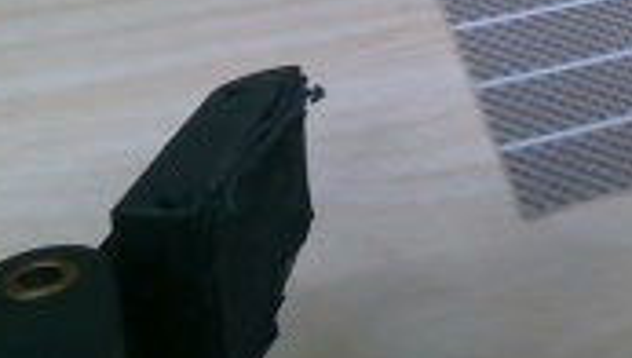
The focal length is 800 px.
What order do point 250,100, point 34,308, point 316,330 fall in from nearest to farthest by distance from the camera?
point 34,308, point 250,100, point 316,330

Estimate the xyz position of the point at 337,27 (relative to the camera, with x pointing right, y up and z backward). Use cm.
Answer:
(0.4, 2.7, -14.3)

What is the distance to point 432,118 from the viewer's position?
0.135 metres

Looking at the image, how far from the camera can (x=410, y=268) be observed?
12.4 cm

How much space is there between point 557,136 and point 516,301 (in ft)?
0.097

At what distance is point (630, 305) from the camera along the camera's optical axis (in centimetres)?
11.9

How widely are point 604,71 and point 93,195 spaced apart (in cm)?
8.8

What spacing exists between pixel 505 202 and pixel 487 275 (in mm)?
13

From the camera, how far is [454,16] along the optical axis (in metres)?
0.142

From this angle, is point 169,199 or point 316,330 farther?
point 316,330

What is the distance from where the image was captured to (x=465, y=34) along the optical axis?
141 mm

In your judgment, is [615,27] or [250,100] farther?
[615,27]

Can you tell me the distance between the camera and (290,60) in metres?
0.141

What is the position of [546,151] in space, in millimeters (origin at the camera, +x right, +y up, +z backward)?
(39, 4, -130)

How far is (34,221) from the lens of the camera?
132 mm

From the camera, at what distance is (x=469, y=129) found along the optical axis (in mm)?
133

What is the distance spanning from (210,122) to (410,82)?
0.058 metres

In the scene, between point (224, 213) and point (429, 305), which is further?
point (429, 305)

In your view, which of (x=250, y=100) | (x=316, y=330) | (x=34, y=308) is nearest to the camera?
(x=34, y=308)

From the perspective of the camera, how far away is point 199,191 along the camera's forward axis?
0.075m

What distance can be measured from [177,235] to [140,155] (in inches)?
2.56

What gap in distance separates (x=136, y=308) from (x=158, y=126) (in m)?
0.066

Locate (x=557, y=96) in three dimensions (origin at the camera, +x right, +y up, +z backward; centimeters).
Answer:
(4.2, 1.4, -13.5)
